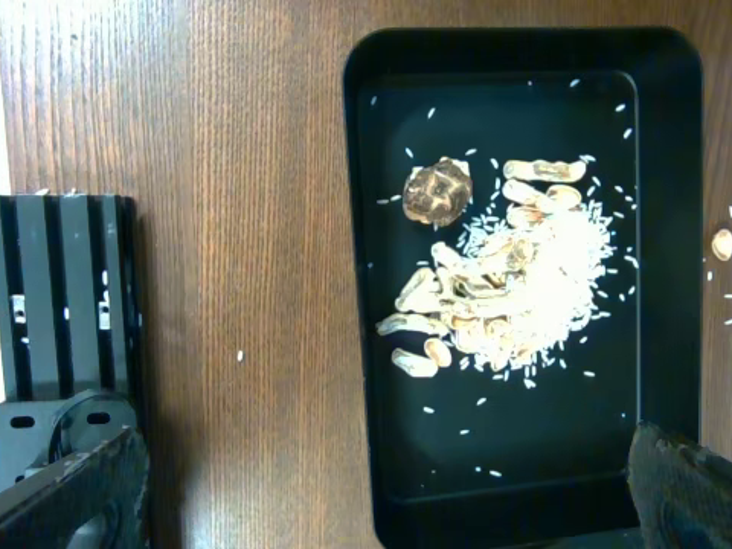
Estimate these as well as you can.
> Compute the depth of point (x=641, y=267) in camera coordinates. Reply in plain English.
292 millimeters from the camera.
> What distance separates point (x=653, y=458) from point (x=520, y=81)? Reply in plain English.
Just about 241 millimeters.
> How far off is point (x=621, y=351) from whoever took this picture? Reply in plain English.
I'd estimate 298 millimeters.
